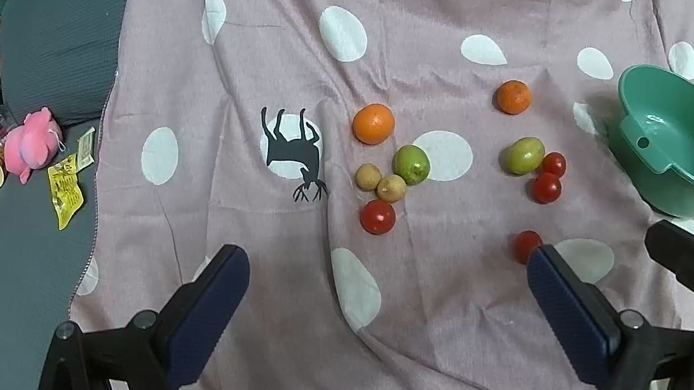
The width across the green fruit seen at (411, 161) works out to 3.8 centimetres.
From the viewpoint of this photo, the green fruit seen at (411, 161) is 31.2 centimetres away.
